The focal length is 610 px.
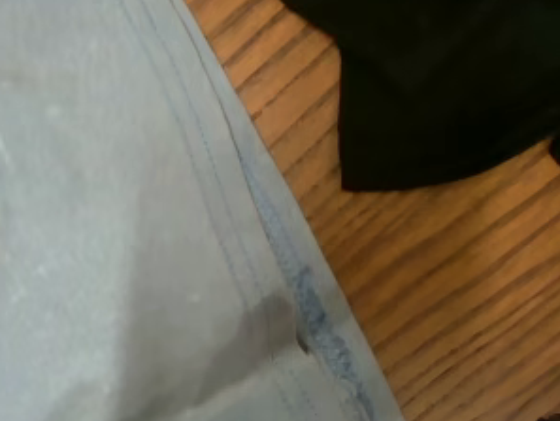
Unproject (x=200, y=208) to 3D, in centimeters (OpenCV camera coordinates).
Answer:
(-2.7, -0.1, 20.4)

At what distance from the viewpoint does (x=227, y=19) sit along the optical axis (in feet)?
0.667

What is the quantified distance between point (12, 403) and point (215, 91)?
12.7cm

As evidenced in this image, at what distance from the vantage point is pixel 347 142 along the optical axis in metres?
0.203

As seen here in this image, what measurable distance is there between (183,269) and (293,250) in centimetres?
3.7

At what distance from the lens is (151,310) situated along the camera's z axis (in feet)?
0.669

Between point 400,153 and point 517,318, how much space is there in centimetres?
6.7

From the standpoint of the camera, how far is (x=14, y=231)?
202mm

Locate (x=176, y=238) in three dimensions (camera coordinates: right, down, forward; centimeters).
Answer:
(-3.5, 1.0, 20.4)

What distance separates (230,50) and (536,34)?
9.7 centimetres

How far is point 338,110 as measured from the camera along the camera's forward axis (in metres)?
0.205

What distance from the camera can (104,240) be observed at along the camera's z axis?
203mm

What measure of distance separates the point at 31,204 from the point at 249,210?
74 mm

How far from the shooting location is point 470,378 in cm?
20.7

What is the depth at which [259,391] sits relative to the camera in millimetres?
205

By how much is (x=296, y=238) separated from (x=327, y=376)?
0.047m

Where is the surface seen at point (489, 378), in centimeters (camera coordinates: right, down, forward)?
(6.9, 5.6, 20.7)

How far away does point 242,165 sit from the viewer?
0.669ft
